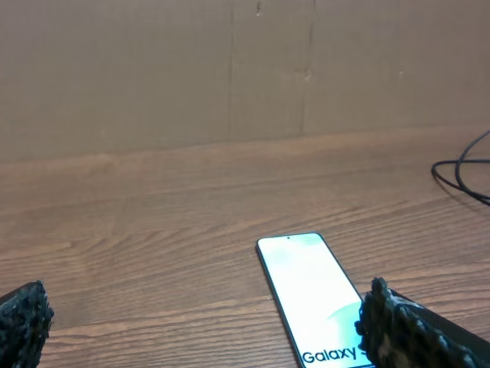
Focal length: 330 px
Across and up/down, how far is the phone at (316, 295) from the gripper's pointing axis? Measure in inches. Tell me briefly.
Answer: Shift 3.8 inches to the right and 6.0 inches down.
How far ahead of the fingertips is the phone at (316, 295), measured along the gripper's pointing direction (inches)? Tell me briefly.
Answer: I'd say 6.2 inches.
